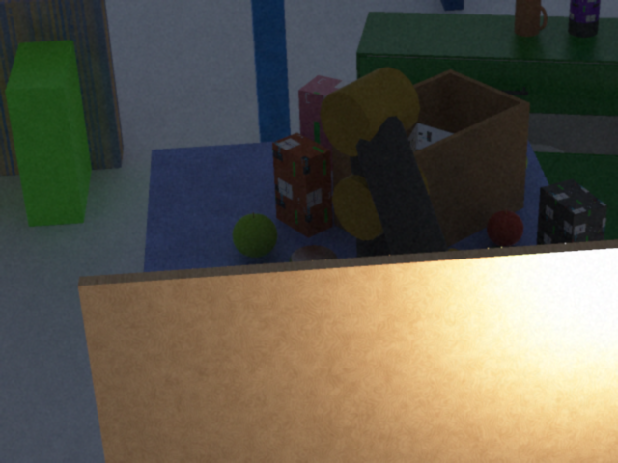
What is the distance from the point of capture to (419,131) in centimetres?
235.4

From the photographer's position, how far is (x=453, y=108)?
2.508 metres

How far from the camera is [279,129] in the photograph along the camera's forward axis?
3.565 m

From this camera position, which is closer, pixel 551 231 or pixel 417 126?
pixel 551 231

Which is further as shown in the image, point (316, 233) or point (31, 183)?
point (31, 183)

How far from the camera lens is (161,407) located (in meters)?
1.653

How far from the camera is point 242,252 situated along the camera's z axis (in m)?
2.334

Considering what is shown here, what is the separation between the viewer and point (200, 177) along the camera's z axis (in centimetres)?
262.0

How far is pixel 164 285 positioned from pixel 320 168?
840 mm

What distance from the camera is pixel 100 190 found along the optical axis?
4.248 meters

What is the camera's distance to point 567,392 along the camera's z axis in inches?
66.41

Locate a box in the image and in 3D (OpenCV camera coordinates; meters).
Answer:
[302, 184], at (-0.011, -0.084, 2.357)

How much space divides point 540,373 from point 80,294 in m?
0.586

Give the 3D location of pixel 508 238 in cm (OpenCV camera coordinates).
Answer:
(35.5, 1.3, 232.8)

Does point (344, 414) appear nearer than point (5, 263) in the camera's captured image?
Yes

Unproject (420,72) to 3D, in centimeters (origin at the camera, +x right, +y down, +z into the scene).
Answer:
(28.2, -40.1, 331.0)

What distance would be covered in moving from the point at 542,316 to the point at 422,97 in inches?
35.76

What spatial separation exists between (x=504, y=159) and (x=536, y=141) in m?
1.099
